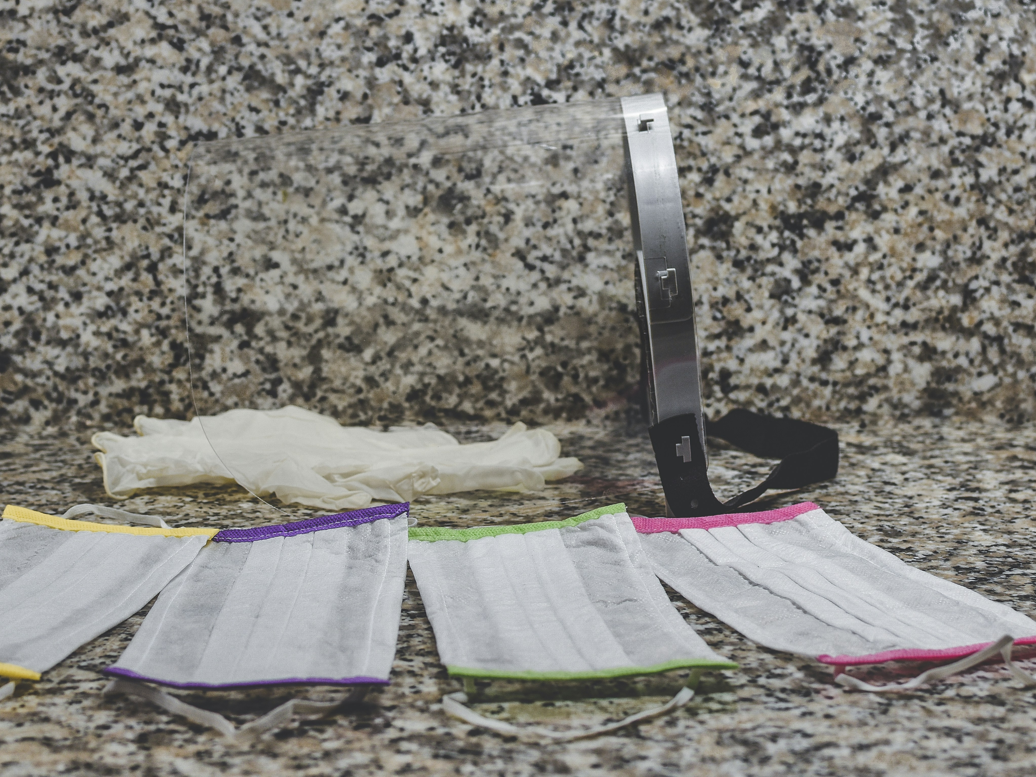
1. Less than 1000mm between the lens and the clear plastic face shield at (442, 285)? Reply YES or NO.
YES
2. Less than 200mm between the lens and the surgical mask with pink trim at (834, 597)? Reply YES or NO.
NO
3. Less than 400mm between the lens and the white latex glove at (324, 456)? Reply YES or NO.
NO
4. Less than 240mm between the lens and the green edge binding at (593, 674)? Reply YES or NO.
NO
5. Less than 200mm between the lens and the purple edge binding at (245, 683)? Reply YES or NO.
NO
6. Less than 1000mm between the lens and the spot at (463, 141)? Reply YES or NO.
YES
